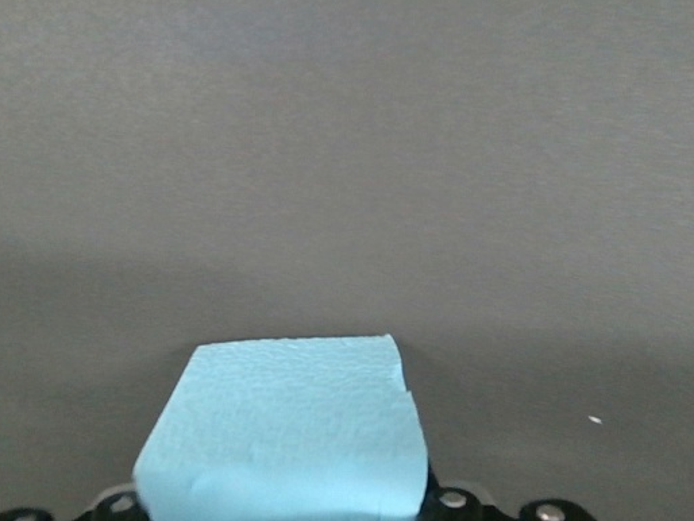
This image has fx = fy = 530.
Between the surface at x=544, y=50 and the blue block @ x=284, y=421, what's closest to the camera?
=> The blue block @ x=284, y=421.
